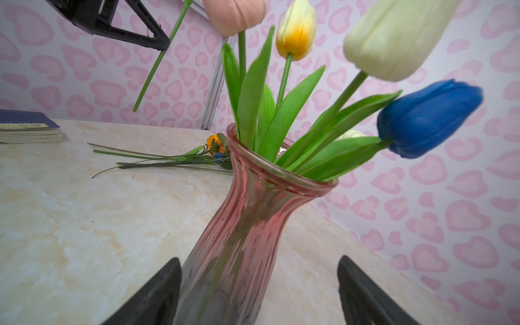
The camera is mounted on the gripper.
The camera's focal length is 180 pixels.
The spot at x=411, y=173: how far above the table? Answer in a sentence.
The spot at x=411, y=173 is 21.6 cm above the table.

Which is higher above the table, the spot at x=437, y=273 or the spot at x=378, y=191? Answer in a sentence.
Of the spot at x=437, y=273 and the spot at x=378, y=191, the spot at x=378, y=191 is higher.

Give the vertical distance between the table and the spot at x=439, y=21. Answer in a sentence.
Measured up from the table, the spot at x=439, y=21 is at 29.4 cm.

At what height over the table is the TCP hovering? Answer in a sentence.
The tool tip's height over the table is 17.5 cm.

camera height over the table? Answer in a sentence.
The camera is 25.1 cm above the table.

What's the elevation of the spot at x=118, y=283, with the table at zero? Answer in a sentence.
The spot at x=118, y=283 is 0.0 cm above the table.

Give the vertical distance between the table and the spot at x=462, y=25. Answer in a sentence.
The spot at x=462, y=25 is 53.8 cm above the table.

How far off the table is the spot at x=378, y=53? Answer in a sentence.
The spot at x=378, y=53 is 28.0 cm above the table.

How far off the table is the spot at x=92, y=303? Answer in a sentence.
The spot at x=92, y=303 is 0.0 cm above the table.

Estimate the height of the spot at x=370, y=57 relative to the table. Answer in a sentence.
The spot at x=370, y=57 is 27.8 cm above the table.

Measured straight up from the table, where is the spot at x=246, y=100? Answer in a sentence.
Measured up from the table, the spot at x=246, y=100 is at 24.0 cm.

